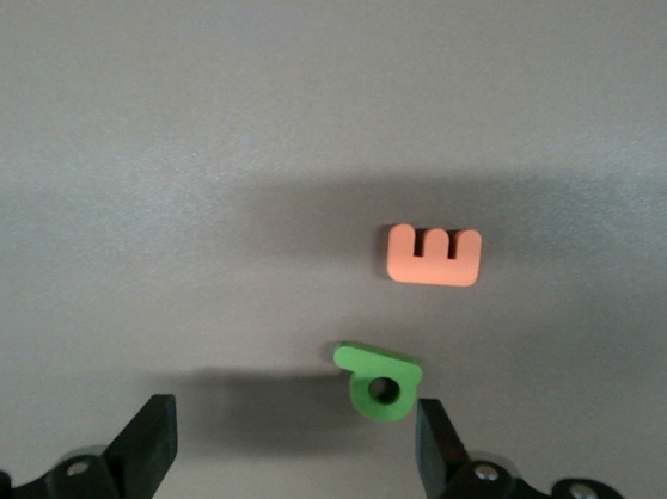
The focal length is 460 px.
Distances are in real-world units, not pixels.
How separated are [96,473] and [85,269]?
0.292 ft

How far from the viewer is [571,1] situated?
0.536ft

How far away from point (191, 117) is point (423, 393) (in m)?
0.134

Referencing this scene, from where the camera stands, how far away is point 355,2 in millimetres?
163

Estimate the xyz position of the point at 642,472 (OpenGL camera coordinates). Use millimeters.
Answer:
(120, -86, -180)

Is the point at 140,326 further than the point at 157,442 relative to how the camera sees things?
Yes

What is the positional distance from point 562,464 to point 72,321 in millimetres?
197

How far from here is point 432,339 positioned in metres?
0.175

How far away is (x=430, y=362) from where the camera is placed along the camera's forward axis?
17.6 cm

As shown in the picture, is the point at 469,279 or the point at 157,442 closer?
the point at 157,442

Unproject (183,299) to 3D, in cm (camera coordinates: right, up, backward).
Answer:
(-5.6, -1.9, -17.3)

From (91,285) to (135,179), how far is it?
44 millimetres

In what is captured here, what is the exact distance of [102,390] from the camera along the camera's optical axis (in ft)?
0.578

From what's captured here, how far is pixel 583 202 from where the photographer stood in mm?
170

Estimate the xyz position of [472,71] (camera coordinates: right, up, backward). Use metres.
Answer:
(0.050, 0.064, -0.165)

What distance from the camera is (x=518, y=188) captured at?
0.170m

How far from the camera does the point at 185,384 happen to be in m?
0.176

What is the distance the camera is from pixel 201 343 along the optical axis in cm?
17.5

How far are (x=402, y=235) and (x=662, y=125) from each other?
0.337 ft

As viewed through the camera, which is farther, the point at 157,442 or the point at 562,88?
the point at 562,88
